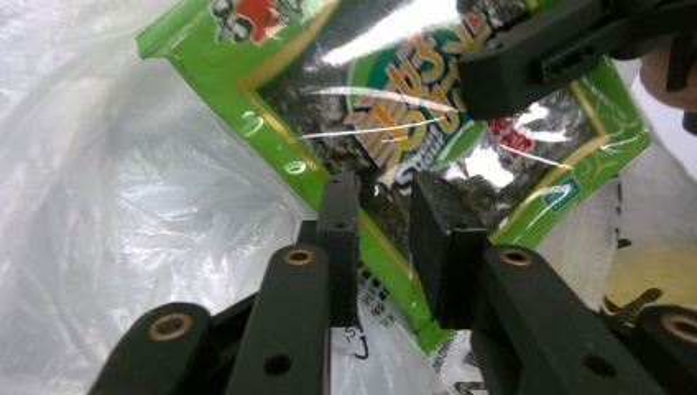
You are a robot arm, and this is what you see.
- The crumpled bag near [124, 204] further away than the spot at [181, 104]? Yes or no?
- no
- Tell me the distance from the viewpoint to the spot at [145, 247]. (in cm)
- 12.1 cm
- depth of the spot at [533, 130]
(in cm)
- 14.7 cm
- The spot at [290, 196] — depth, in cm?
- 15.0 cm
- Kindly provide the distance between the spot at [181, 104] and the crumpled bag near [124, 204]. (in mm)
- 50 mm
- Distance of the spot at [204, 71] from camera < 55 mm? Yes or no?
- no
